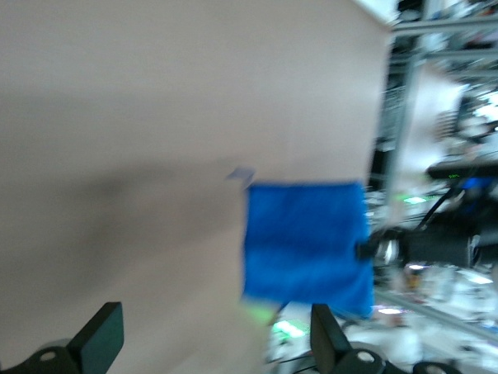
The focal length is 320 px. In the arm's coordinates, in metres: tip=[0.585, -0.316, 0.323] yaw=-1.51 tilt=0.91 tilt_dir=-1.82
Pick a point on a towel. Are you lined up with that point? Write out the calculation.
Towel: pixel (307, 244)
Where the gripper would land if lowered vertically: (7, 200)
Error right in the picture ≈ 0.213 m
Error up in the picture ≈ -0.058 m
Picture right, in the arm's axes = (cos(yaw), sin(yaw)) = (cos(-1.51), sin(-1.51)) = (0.061, -0.998)
Picture up, in the arm's axes = (-sin(yaw), cos(yaw)) = (0.998, 0.061)
Move = error right × picture right + error up × picture up = 0.213 × (0.061, -0.998) + (-0.058) × (0.998, 0.061) = (-0.045, -0.216) m
New position = tip + move = (0.585, -0.316) + (-0.045, -0.216) = (0.540, -0.532) m
Length of the move = √((-0.045)² + (-0.216)²) = 0.221 m
Lined up (within 0.02 m)? 0.221 ≥ 0.02, so no
